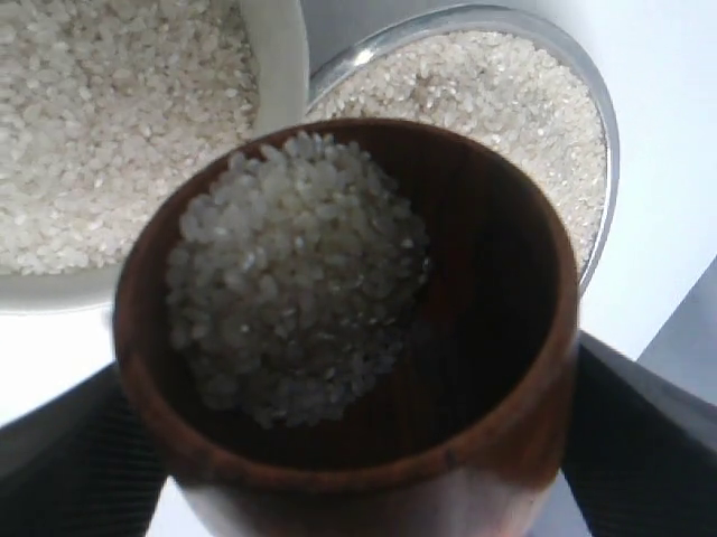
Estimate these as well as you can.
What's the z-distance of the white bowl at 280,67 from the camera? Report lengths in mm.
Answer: around 161 millimetres
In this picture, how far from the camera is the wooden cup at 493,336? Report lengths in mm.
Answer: around 121 millimetres
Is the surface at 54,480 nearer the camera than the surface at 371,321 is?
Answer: yes
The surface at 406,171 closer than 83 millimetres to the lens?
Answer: no
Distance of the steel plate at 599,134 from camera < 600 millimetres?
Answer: yes
